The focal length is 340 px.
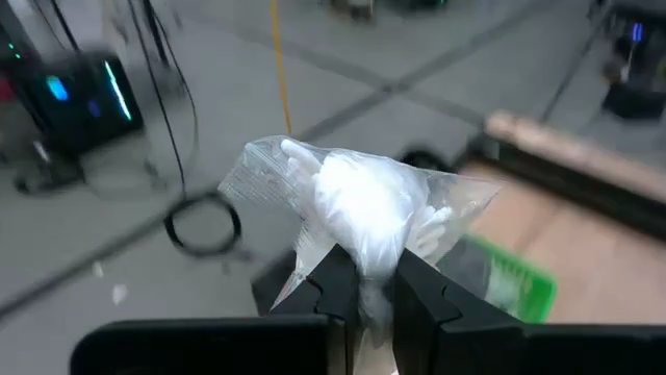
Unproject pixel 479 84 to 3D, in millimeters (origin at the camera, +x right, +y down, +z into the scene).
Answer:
(1109, -820, 2596)

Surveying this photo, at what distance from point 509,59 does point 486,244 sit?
322.5 cm

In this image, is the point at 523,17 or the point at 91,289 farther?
the point at 523,17

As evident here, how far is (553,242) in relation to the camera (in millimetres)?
391

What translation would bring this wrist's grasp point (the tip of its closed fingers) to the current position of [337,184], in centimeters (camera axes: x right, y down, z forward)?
(-0.9, -2.1, 0.0)

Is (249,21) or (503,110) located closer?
(503,110)

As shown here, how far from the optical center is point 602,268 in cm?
36.4

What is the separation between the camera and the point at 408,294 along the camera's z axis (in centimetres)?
7.4

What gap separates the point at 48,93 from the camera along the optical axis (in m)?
1.695

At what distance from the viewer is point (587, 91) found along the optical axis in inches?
98.45

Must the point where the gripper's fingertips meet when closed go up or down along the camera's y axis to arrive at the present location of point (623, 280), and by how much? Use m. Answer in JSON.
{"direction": "down", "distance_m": 0.076}

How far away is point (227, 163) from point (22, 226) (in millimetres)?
936

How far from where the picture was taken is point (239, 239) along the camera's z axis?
1.443 metres

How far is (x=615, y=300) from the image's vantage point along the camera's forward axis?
336mm

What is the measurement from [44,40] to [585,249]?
2.567m

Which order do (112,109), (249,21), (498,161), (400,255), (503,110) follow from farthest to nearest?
(249,21) → (503,110) → (112,109) → (498,161) → (400,255)

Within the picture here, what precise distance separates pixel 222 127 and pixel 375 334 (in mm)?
2188

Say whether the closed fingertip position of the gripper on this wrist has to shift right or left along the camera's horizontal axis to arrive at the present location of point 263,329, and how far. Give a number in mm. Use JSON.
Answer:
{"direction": "left", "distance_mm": 18}

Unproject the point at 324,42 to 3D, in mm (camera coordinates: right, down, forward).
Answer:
(-111, -1424, 3219)

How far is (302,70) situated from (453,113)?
1.255m

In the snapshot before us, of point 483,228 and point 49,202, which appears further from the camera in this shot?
point 49,202

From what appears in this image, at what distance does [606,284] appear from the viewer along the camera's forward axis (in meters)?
0.349

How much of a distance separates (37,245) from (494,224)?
178.2cm

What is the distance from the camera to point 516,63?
289.3cm

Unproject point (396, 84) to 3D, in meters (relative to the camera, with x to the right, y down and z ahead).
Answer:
(0.470, -0.815, 2.587)

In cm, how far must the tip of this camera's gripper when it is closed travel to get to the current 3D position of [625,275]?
39.7

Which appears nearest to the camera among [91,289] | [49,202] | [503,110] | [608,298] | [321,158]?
[321,158]
